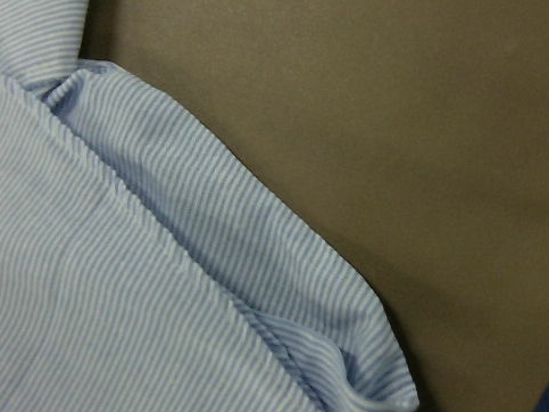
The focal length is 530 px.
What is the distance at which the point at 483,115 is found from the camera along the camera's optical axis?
6.21 inches

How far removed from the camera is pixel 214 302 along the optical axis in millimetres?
170

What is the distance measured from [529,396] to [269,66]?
0.13 metres

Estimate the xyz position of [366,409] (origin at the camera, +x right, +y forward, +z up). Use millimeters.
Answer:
(26, 148, -57)

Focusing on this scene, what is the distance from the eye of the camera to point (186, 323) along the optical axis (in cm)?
17.3

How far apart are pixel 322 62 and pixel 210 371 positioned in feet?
0.35

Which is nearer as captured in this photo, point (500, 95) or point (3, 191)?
point (500, 95)

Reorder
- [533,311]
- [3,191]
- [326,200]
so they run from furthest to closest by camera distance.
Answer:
[3,191]
[326,200]
[533,311]

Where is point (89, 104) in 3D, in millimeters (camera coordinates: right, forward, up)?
(-67, 196, 37)

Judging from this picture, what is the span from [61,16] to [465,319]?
0.18 metres

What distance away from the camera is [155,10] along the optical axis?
0.661ft

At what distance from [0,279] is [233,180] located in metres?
0.10

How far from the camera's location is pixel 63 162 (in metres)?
0.19

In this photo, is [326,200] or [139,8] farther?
[139,8]

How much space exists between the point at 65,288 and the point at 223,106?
0.08 metres

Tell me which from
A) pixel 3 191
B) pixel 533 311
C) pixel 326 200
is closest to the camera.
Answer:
pixel 533 311

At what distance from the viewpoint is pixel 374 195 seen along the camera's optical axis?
0.17m

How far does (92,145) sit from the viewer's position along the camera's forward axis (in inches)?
7.73

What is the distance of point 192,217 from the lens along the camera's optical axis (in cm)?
18.3

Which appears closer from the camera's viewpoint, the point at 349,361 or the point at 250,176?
the point at 349,361

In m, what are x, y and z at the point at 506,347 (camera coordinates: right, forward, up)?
(0.069, 0.153, -0.042)

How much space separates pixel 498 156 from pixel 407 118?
0.100 ft

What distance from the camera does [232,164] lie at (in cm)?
18.2
